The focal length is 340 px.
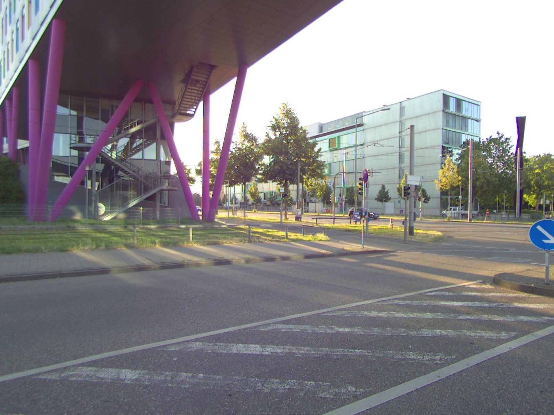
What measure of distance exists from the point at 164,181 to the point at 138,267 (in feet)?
94.5

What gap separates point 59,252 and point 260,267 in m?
6.06

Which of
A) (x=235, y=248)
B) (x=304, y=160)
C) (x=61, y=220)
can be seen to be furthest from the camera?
(x=304, y=160)

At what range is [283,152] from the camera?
38.1 meters

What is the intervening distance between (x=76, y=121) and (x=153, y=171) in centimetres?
988

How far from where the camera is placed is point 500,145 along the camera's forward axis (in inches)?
2681

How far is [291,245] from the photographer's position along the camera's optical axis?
13.6 m

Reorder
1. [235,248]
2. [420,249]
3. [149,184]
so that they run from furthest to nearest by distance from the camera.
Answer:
[149,184]
[420,249]
[235,248]

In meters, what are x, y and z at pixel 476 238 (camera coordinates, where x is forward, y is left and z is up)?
(18.70, -10.71, -1.59)

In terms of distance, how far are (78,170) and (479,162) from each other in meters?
68.4

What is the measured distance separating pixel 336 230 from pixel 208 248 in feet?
40.3

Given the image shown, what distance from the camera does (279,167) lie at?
1483 inches

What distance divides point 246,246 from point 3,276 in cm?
723

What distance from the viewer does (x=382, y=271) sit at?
8741 mm

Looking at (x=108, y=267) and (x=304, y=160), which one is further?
(x=304, y=160)

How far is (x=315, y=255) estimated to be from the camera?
38.5ft

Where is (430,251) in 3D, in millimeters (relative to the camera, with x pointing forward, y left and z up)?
(13305, -5894, -1646)

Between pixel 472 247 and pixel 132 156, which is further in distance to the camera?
pixel 132 156

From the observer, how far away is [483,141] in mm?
69708

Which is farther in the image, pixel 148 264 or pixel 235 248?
pixel 235 248

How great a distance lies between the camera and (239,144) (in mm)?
49884

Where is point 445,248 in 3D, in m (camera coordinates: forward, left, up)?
(14.37, -6.97, -1.65)

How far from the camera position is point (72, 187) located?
2672 centimetres
